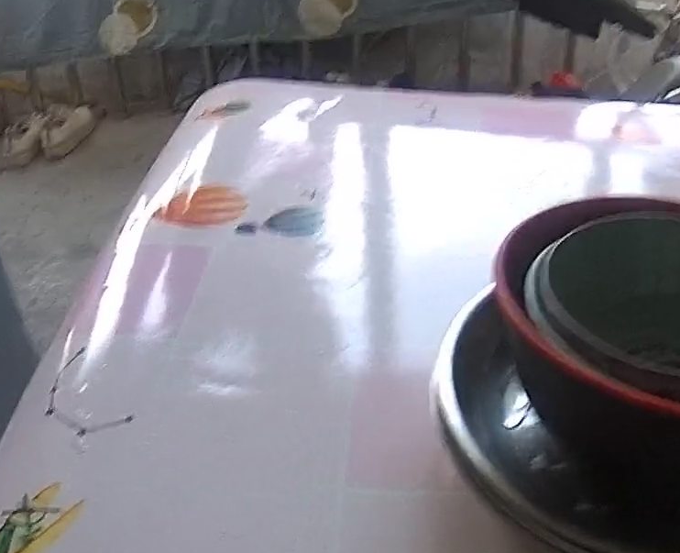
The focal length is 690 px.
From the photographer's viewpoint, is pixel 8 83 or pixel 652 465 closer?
pixel 652 465

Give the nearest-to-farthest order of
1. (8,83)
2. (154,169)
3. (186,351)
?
(186,351), (154,169), (8,83)

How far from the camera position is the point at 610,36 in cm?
166.7

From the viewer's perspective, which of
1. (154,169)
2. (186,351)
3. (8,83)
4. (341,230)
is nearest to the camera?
(186,351)

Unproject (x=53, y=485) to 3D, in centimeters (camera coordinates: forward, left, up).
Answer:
(30.6, 14.3, -9.8)

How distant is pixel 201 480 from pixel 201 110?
18.73 inches

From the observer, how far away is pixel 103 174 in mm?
1796

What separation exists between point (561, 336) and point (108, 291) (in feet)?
0.985

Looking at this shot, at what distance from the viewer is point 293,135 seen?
0.621 meters

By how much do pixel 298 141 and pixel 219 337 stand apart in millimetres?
269

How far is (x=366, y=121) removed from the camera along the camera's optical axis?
643 mm

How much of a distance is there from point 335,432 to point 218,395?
68mm

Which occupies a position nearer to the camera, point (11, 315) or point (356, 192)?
point (356, 192)

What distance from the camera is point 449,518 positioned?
0.927ft

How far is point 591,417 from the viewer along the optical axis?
23.2 cm

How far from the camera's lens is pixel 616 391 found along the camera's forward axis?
0.704ft

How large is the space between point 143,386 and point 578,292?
23.0 cm

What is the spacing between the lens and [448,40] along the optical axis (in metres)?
1.885

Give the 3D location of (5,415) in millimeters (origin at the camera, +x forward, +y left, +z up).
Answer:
(755, 409, -155)

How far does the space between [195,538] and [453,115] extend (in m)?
0.497

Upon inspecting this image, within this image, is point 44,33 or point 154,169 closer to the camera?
point 154,169

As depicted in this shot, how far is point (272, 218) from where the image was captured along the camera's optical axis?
0.498 meters

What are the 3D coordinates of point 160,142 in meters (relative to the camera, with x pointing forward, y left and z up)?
(1.934, 0.513, 0.405)
